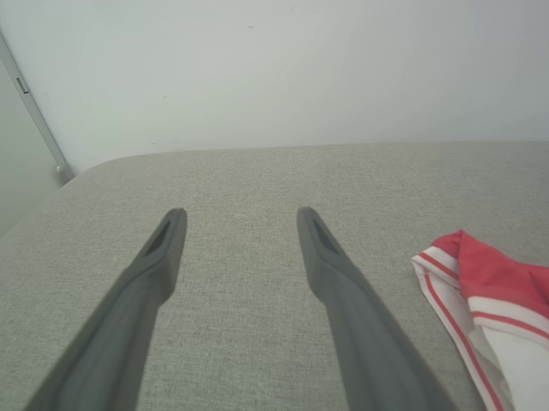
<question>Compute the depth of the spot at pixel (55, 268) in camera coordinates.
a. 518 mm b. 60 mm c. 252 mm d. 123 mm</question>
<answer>c</answer>
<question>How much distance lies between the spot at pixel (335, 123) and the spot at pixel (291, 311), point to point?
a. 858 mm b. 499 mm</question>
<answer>b</answer>
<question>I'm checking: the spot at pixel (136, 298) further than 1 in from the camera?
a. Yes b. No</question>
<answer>a</answer>
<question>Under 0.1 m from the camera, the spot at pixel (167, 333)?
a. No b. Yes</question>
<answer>a</answer>
